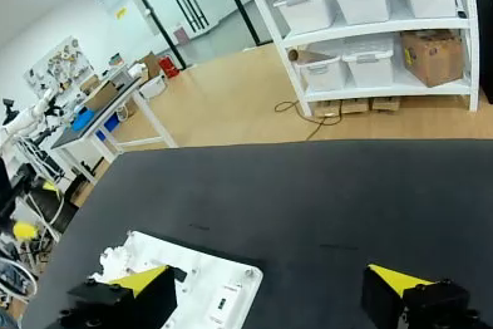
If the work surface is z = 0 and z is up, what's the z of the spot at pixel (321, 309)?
Roughly 0.0 cm.
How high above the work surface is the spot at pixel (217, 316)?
Roughly 2.8 cm.
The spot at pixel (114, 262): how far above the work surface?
Roughly 3.5 cm.
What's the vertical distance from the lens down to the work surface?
Roughly 27.0 cm.
